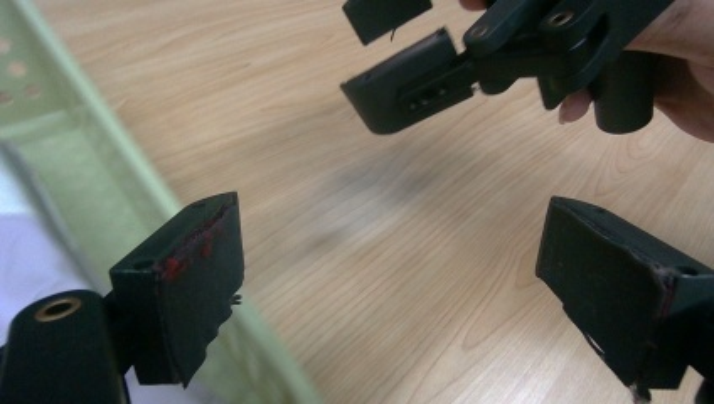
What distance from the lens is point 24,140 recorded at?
23.7 centimetres

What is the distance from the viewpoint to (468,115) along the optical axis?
33.3 centimetres

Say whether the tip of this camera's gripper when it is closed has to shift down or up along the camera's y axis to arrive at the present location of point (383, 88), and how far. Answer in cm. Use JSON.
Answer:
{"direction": "up", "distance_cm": 4.6}

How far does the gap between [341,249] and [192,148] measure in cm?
13.0

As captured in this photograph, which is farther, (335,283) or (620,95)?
(335,283)

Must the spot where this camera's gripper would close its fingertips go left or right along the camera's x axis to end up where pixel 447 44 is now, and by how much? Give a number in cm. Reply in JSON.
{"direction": "right", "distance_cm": 1.8}

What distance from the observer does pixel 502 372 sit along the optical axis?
0.662 feet

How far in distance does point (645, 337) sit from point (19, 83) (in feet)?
1.08

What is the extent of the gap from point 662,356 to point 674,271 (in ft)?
0.05

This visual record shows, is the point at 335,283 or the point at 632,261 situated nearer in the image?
the point at 632,261

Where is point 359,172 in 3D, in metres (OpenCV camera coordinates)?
(0.002, -0.022, 0.272)

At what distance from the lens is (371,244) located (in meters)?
0.24

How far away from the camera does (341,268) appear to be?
0.734 feet

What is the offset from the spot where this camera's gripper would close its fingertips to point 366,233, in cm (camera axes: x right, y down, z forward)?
(-0.4, 1.3, 12.8)

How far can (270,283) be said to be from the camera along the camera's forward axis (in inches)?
8.30

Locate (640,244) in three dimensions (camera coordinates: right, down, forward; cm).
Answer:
(5.5, 0.8, 7.0)

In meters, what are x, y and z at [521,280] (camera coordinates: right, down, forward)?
(0.107, 0.051, 0.239)

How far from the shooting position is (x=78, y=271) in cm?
14.8

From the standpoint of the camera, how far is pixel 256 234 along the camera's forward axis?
0.23 m

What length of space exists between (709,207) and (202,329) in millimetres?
405

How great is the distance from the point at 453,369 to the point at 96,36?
38.7cm

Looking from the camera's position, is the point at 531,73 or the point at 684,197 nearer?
the point at 531,73

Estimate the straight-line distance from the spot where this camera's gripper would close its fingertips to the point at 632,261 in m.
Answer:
0.06

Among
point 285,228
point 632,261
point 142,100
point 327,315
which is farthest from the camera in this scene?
point 142,100

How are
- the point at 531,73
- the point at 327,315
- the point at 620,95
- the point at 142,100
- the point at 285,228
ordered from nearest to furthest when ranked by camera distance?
1. the point at 531,73
2. the point at 620,95
3. the point at 327,315
4. the point at 285,228
5. the point at 142,100

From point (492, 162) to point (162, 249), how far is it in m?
0.28

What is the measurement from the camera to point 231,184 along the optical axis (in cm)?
24.8
